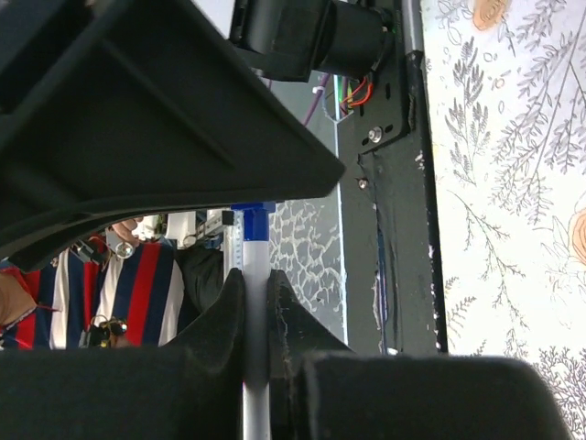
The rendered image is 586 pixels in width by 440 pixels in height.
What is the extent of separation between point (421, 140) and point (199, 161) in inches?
10.58

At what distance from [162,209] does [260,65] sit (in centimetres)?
24.2

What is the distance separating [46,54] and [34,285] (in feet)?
3.596

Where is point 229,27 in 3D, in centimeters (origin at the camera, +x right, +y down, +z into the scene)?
(-5.0, -15.1, 30.9)

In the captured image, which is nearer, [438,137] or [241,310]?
[241,310]

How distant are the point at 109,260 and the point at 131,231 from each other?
10.4 centimetres

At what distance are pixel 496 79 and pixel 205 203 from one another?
0.251 metres

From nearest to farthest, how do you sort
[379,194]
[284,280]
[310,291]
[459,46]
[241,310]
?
[241,310] < [284,280] < [459,46] < [379,194] < [310,291]

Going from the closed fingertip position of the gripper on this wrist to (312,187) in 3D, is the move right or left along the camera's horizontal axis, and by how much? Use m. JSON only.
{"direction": "right", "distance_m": 0.018}

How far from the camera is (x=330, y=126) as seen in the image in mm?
469

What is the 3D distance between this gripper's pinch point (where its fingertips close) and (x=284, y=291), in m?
0.037

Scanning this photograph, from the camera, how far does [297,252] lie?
1.735 ft

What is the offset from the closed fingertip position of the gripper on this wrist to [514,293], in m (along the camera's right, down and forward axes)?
(0.153, 0.027, 0.113)

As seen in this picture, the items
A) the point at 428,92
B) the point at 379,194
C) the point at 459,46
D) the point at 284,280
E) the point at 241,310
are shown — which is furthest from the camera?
the point at 379,194

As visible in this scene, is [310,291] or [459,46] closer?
[459,46]

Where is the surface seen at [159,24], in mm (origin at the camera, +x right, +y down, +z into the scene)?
(-36, -53, 104)

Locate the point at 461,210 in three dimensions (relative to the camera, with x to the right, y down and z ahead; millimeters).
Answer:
(123, -7, 302)

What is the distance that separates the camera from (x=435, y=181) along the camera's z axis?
1.073 feet

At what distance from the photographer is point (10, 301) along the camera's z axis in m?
0.928

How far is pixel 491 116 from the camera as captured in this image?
0.283 metres

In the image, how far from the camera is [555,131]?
0.244 m

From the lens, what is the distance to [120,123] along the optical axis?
0.340 feet

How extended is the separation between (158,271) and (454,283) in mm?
889

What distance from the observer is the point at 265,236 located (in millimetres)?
131

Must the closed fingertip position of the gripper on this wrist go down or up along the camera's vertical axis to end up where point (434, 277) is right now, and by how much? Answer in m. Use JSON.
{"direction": "down", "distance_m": 0.026}

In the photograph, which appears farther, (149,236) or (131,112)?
(149,236)

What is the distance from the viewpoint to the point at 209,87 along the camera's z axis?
113 millimetres
